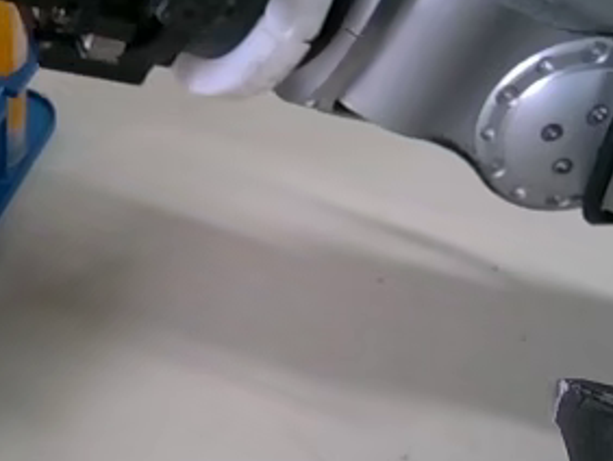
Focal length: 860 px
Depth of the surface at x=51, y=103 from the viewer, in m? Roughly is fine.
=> 0.33
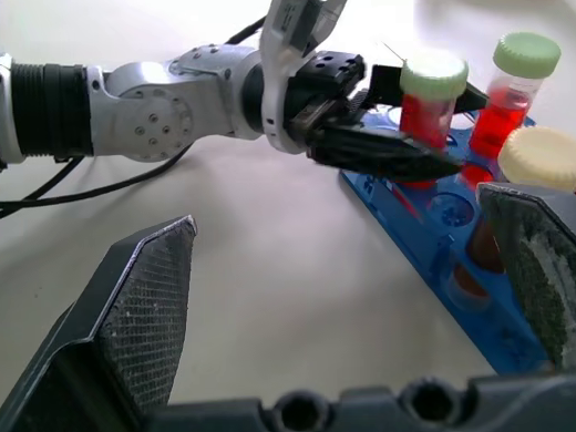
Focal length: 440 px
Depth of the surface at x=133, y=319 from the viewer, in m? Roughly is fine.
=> 0.07
